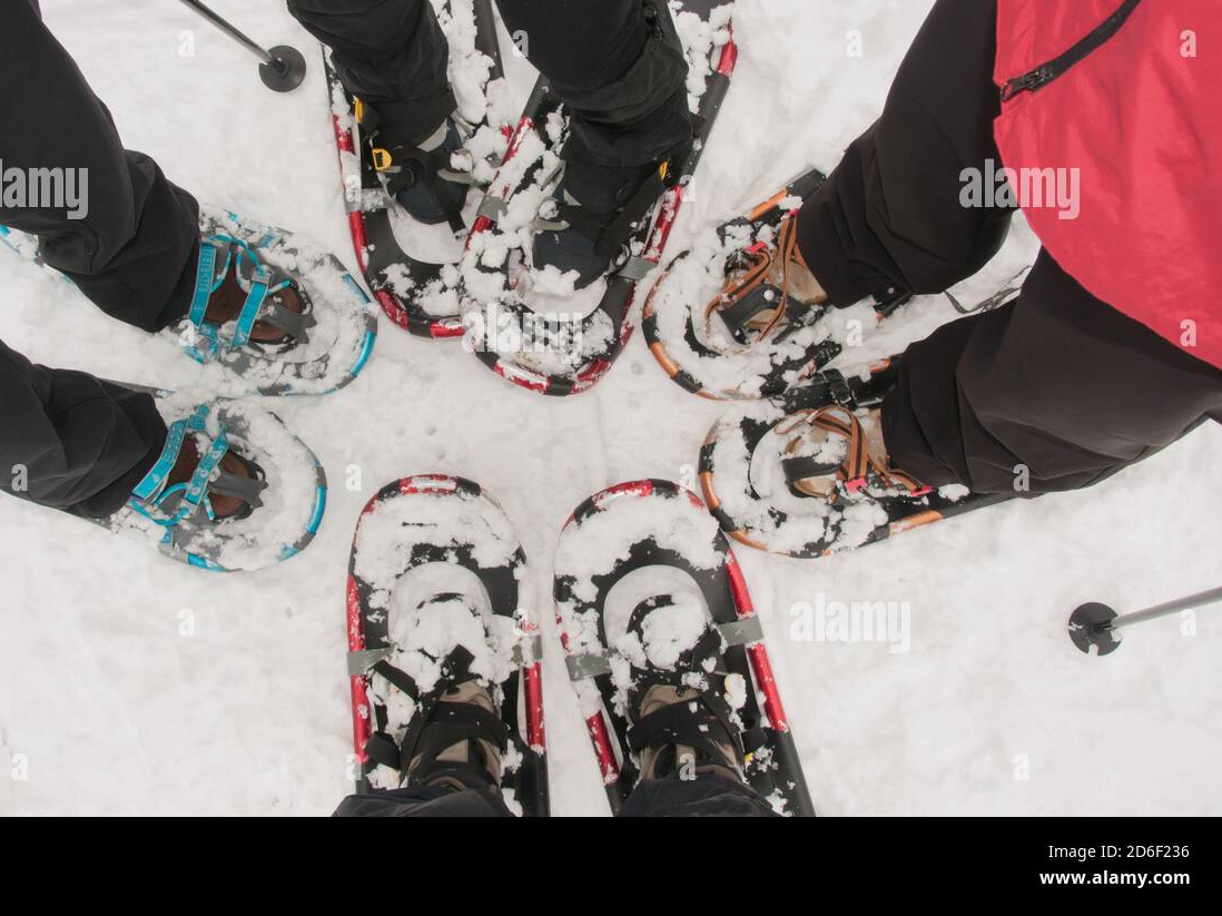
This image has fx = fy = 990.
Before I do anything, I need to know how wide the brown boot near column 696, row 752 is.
9.7cm.
